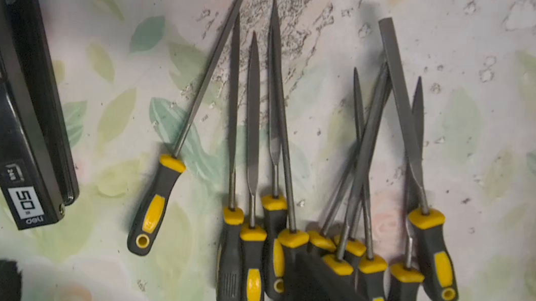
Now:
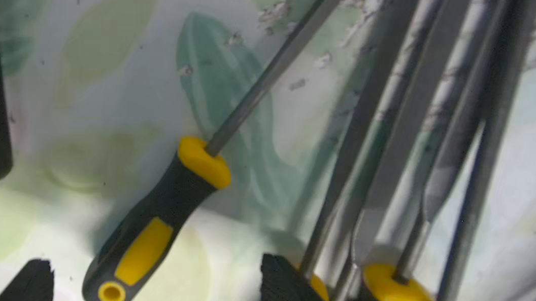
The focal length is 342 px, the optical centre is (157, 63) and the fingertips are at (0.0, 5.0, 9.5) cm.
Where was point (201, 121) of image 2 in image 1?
[167, 145]
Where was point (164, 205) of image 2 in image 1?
[159, 188]
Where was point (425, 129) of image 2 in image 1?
[262, 124]
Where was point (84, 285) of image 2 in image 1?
[128, 241]
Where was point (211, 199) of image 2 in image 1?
[179, 179]
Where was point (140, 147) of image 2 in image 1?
[142, 164]
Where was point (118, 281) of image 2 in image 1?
[144, 233]
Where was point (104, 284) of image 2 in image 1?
[138, 236]
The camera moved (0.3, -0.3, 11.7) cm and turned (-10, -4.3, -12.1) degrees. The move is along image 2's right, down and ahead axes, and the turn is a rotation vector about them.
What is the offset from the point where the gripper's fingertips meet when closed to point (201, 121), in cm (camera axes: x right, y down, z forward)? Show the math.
Same point in image 1: (167, 145)
Lens distortion: small, but non-square pixels can throw off triangulation
Depth ≈ 9.8 cm
Right of the camera = (x - centre x) · depth / focal length = (201 - 157) · 9.8 / 342 = 1.3 cm
Down from the camera = (y - centre y) · depth / focal length = (121 - 63) · 9.8 / 342 = 1.7 cm
Offset = (right, down, depth) - fingertips = (1.3, 1.7, 9.8) - (0.0, 5.0, 9.5) = (1.3, -3.3, 0.3) cm
Between the fingers? no
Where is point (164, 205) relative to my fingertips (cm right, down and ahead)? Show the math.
Same point in image 1: (159, 188)
Lens distortion: small
With the camera's turn undone = (159, 188) rotated by (10, 4.3, 12.1) degrees = (165, 125)
Shift in y = 125 - 205 = -80 px
Pixels from centre = 125 - 63 = 62 px
Depth = (focal length · move down - pixels from centre · move ahead) / shift = (342 · (-0.3) - 62 · 11.7) / (-80) = (-102.6 - 725.4) / (-80) = -828 / (-80) = 10.3 cm
Right of the camera ≈ 0.2 cm
Down from the camera ≈ 4.0 cm
Offset = (right, down, depth) - fingertips = (0.2, 4.0, 10.3) - (0.0, 5.0, 9.5) = (0.2, -1.0, 0.8) cm
Between the fingers? maybe
